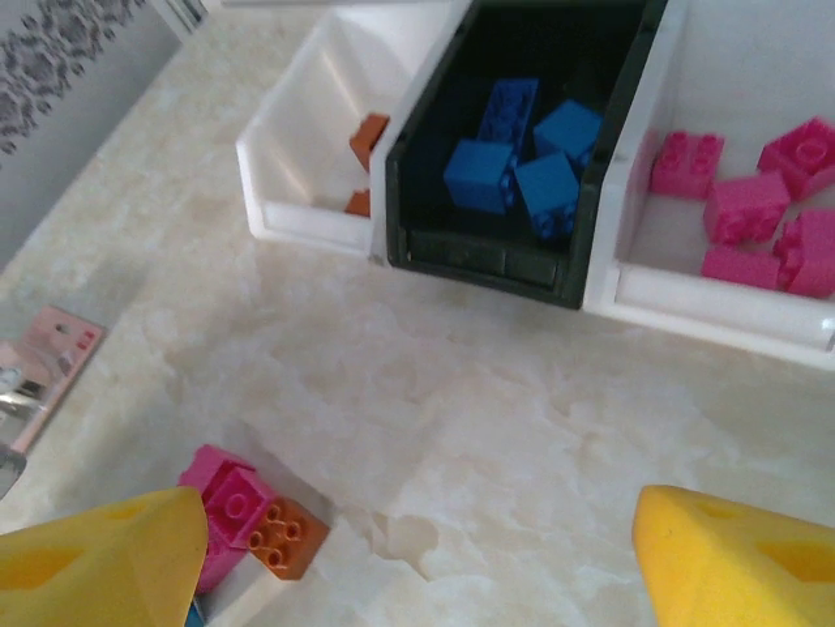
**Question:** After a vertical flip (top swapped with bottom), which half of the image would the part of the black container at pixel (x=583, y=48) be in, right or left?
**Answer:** right

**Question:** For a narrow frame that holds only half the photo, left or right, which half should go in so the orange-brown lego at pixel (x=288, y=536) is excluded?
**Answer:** right

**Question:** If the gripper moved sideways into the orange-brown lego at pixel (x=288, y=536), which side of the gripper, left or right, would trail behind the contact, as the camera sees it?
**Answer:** right

